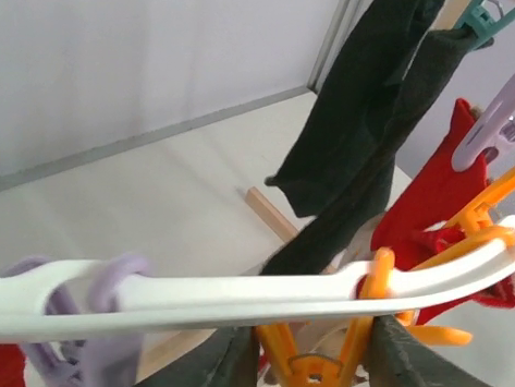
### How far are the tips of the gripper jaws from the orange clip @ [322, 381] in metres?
0.025 m

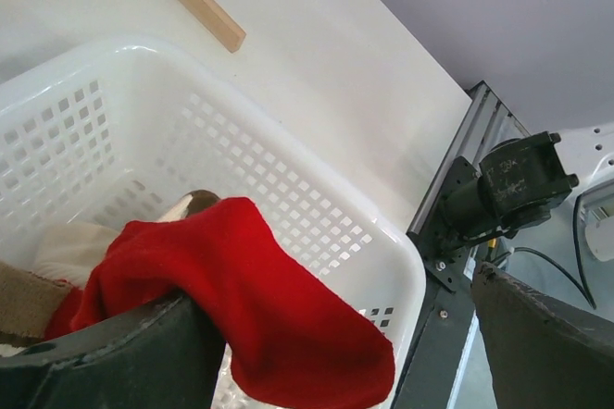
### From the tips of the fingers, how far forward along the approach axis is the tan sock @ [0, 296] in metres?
0.013 m

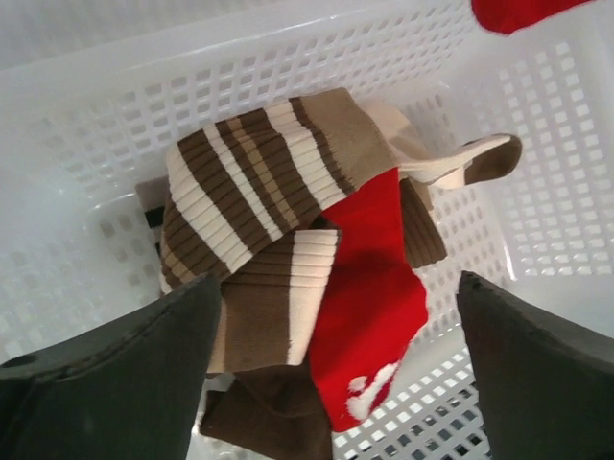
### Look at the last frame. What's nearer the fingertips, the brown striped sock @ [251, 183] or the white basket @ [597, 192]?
The brown striped sock

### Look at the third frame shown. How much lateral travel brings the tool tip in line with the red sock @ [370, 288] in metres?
0.017 m to the right

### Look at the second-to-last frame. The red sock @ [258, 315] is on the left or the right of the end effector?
Left

